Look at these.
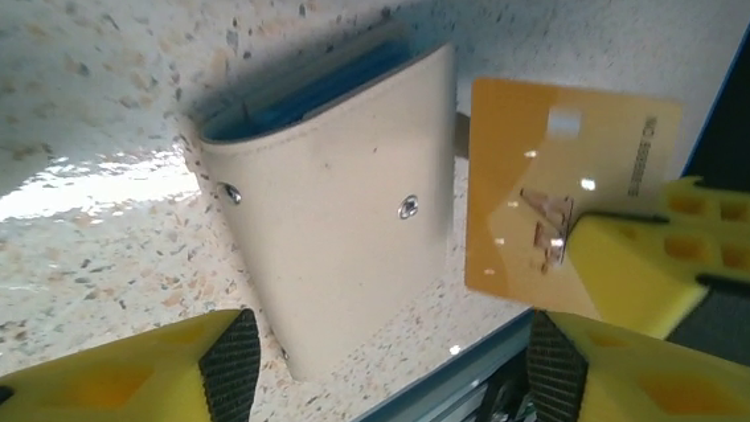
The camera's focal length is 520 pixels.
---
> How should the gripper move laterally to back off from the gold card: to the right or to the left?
left
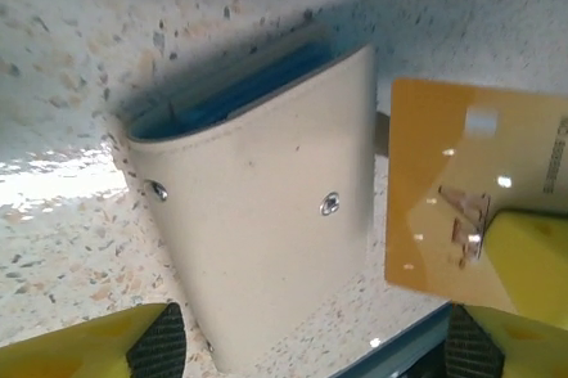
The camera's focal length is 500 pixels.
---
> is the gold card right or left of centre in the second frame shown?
right
